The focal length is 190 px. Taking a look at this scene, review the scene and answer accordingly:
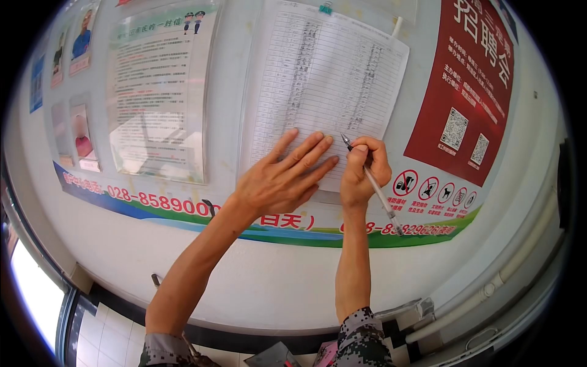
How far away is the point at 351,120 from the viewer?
0.806 feet

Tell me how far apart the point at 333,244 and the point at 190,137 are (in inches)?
14.70

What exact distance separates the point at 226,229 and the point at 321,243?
0.784 feet

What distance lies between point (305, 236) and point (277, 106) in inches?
10.61

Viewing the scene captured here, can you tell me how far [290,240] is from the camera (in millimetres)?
394

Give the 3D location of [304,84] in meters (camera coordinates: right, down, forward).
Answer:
(0.022, -0.128, 0.212)

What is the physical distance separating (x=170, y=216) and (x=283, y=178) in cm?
27.8

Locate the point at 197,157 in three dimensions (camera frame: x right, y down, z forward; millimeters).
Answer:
(-139, -44, 267)

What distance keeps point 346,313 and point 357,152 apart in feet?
1.000

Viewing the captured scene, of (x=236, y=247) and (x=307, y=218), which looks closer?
(x=307, y=218)

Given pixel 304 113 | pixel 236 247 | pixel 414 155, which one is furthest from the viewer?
pixel 236 247

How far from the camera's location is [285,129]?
0.822ft

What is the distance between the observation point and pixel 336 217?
363 millimetres

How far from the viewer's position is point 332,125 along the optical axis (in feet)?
0.816

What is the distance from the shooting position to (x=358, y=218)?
0.913 feet

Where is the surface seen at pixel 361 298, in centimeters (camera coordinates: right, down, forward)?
(14.0, 21.3, 28.8)

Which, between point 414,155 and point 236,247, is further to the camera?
point 236,247

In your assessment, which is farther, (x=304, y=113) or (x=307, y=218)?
(x=307, y=218)

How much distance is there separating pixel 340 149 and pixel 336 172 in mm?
36

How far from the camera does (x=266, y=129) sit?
0.249 metres

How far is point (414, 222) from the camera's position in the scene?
1.278 ft

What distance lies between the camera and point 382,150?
0.214 meters

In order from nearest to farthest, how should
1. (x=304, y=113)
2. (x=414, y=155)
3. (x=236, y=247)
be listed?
(x=304, y=113)
(x=414, y=155)
(x=236, y=247)
